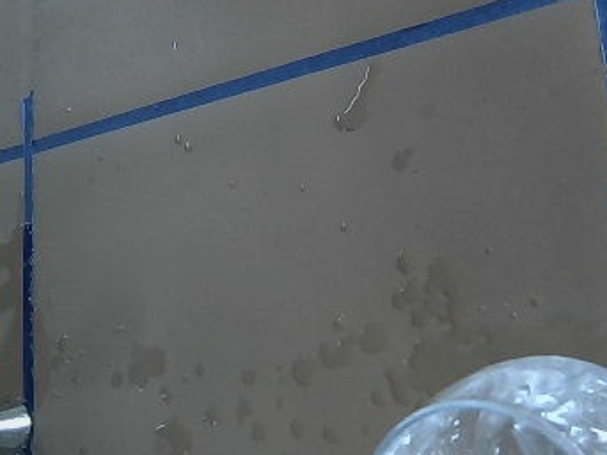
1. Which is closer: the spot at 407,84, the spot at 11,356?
The spot at 407,84
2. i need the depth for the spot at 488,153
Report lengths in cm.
39.6cm
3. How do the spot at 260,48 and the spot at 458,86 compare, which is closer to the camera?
The spot at 458,86
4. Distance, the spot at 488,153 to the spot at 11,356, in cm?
36.1cm
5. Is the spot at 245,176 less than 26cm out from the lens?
No
